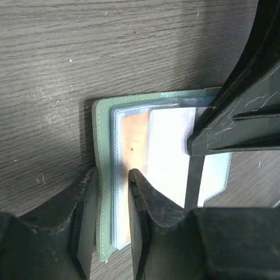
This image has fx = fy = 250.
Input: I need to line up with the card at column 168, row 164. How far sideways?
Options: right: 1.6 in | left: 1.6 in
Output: right: 1.6 in
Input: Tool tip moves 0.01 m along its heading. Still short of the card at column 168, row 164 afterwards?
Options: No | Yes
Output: Yes
